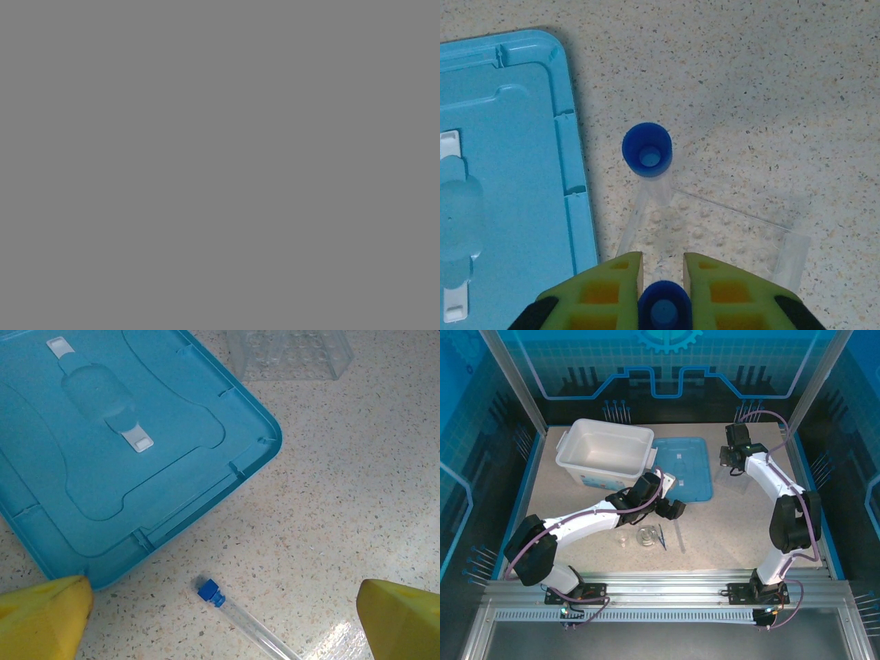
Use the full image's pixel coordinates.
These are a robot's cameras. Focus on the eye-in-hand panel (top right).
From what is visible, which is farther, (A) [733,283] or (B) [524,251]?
(B) [524,251]

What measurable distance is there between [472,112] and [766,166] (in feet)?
0.924

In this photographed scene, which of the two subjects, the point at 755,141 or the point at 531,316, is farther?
the point at 755,141

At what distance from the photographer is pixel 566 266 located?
0.739ft

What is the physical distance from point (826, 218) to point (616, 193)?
0.187m

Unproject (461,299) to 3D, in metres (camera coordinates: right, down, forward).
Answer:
(-0.166, 0.109, 0.221)

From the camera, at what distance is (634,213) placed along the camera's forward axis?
0.238 meters

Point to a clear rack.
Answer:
[735,233]

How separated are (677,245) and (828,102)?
197 mm

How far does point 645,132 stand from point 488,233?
0.219m

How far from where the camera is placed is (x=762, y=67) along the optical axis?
0.264 m

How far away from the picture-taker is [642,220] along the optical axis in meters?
0.237

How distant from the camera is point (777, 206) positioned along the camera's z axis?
237mm

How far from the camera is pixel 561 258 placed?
0.226 metres

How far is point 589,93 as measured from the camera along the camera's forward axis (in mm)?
262

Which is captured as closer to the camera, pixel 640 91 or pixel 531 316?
pixel 531 316

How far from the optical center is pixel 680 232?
0.766 ft

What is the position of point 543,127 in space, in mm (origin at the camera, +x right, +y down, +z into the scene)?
(-110, -38, 250)
